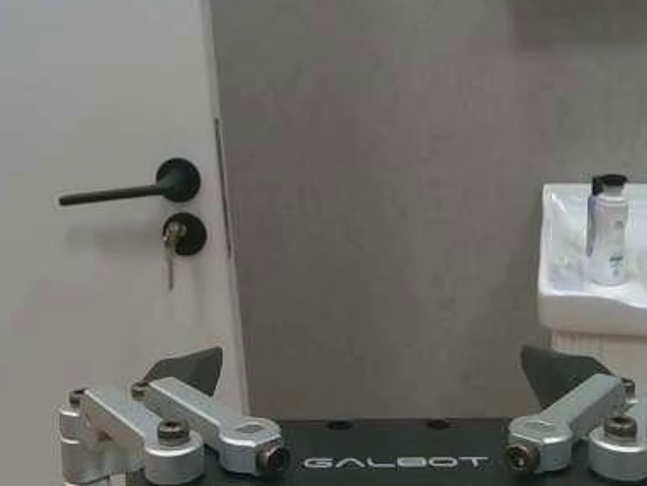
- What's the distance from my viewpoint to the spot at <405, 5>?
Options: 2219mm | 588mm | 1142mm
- 1142mm
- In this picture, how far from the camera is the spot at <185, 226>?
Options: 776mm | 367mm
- 776mm
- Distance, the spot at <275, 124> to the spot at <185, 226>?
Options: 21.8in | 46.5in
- 21.8in
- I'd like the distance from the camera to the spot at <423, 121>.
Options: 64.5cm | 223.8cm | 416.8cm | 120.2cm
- 120.2cm
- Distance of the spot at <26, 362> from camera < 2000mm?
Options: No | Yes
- Yes
